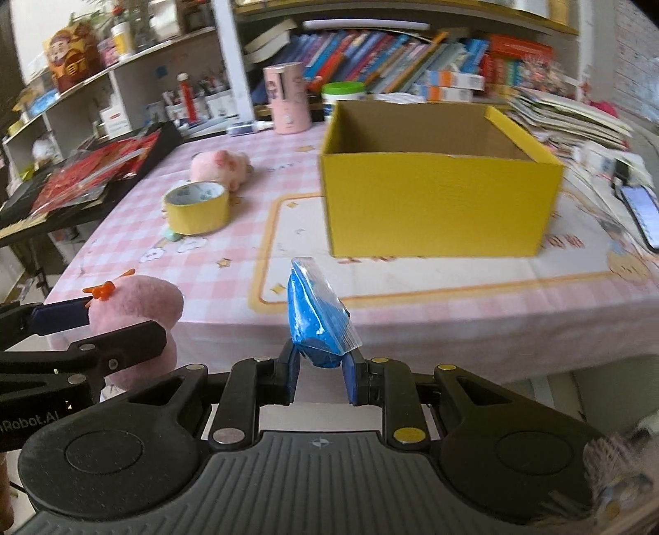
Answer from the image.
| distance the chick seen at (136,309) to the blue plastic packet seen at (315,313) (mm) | 104 |
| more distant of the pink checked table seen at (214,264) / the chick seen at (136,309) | pink checked table |
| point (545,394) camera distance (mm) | 840 |
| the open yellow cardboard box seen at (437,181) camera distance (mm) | 258 |
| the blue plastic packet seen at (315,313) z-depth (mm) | 126 |
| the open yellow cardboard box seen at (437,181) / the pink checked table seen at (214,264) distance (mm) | 265 |
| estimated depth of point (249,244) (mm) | 379 |
